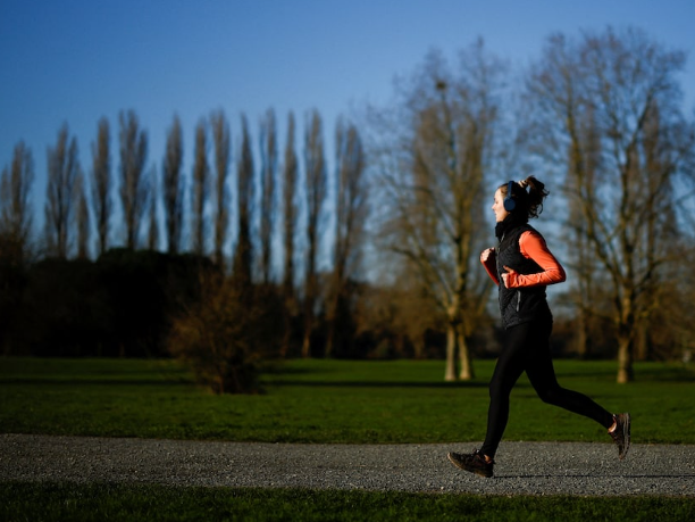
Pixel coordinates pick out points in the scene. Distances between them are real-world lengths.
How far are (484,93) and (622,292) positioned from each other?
1055 centimetres

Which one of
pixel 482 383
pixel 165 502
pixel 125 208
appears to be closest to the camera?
pixel 165 502

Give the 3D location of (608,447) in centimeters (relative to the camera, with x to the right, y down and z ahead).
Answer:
(301, 215, 955)

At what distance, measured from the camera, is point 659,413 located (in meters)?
16.5

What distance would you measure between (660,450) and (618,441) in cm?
292

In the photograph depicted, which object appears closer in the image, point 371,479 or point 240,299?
point 371,479

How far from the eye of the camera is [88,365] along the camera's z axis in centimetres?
3958

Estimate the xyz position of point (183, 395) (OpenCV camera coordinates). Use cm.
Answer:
(-411, 336, 2088)

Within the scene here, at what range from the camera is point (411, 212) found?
116 ft

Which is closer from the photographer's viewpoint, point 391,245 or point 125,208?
point 391,245

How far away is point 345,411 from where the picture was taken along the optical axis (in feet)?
53.1

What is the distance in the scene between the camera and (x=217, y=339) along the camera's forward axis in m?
20.9

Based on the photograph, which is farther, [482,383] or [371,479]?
[482,383]

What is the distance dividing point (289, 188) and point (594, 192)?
98.9ft

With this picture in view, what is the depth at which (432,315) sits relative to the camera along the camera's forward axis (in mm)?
38285

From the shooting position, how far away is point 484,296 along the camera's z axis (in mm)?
36312

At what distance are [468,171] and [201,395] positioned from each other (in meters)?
18.5

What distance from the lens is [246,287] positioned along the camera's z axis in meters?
21.4

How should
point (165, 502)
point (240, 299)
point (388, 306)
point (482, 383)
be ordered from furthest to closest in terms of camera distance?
point (388, 306) > point (482, 383) > point (240, 299) > point (165, 502)

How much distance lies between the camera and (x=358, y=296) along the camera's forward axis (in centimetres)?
6384

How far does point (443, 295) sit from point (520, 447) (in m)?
26.5

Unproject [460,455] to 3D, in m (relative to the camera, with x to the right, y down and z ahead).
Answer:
(0.89, 1.52, 6.50)

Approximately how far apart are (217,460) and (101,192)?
52.0 metres
